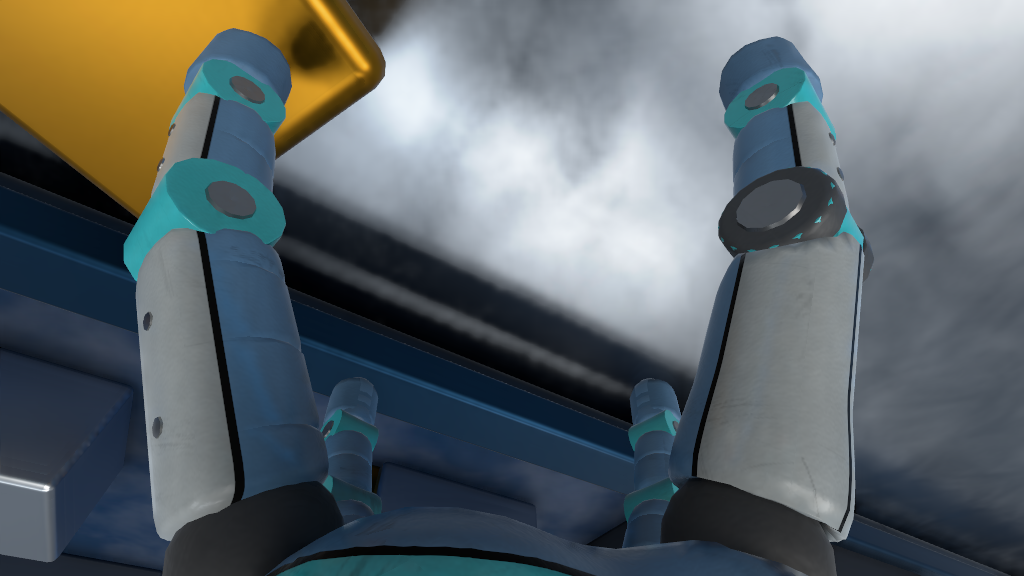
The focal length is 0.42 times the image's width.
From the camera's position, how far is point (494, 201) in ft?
0.651

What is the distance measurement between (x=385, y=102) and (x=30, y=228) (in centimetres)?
11.8

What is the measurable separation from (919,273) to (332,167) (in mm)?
285

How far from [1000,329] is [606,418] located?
8.78 inches

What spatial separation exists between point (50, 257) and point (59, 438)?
0.087 meters

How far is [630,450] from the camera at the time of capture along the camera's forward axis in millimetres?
218

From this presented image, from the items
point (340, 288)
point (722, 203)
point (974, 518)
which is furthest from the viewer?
point (974, 518)

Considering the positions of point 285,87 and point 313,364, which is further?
point 313,364

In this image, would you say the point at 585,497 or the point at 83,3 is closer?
the point at 83,3

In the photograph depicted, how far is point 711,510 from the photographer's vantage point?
0.044 metres

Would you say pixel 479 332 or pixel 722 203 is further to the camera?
pixel 479 332

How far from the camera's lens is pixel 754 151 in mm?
71

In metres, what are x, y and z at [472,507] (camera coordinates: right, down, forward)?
(-0.022, 0.124, 0.253)

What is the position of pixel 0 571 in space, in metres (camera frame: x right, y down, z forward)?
(-0.338, 0.187, 0.296)

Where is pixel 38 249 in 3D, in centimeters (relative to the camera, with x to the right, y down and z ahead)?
(-14.6, -1.2, 13.8)

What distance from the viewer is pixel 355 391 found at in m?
0.148

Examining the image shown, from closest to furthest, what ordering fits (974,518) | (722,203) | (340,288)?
(722,203) < (340,288) < (974,518)

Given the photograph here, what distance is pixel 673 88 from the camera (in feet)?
0.556

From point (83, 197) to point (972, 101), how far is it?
36.7 centimetres

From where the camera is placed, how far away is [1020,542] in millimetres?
425

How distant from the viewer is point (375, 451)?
0.241m

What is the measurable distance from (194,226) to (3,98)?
0.108 m

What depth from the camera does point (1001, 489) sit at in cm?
36.1
